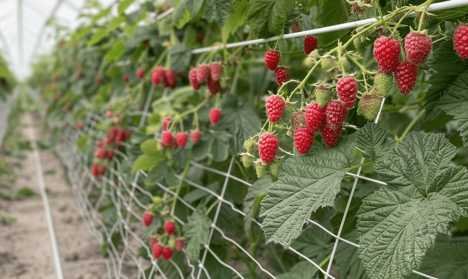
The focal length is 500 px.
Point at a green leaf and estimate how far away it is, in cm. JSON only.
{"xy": [304, 189], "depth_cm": 34.8}
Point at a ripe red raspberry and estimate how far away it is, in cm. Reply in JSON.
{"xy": [387, 54], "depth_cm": 30.7}
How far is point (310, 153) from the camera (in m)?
0.365
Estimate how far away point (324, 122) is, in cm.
34.3
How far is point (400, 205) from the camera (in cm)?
32.5
